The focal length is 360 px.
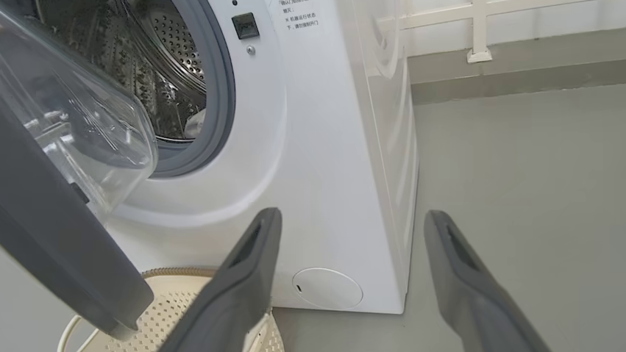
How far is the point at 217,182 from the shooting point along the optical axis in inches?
18.80

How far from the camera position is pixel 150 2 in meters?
0.644

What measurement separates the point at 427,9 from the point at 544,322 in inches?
34.83

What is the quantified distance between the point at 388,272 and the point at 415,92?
704 millimetres

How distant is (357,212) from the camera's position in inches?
16.44

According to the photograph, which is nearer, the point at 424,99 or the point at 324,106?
the point at 324,106

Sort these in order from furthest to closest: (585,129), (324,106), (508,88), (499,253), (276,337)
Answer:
1. (508,88)
2. (585,129)
3. (499,253)
4. (276,337)
5. (324,106)

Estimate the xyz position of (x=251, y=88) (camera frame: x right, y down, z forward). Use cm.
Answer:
(-6.4, -9.1, 37.5)

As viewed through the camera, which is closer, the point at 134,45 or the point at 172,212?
the point at 172,212

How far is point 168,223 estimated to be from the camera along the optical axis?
21.04 inches

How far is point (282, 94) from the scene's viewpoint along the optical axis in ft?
1.192

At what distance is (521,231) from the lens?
1.974ft

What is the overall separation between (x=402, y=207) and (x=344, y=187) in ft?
0.565

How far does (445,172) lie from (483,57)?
45.2 cm

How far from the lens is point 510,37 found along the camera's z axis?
107.0cm

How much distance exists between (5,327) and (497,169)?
1.095m

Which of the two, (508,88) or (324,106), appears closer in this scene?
(324,106)

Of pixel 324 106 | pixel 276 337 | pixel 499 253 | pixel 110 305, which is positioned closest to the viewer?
pixel 110 305

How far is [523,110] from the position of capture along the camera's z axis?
2.967 ft

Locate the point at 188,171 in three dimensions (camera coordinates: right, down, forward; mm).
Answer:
(-161, -6, 478)

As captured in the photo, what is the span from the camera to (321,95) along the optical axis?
33.6 cm

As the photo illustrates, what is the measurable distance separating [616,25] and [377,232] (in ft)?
3.668

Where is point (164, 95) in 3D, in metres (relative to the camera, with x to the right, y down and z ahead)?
(-0.277, -0.150, 0.682)
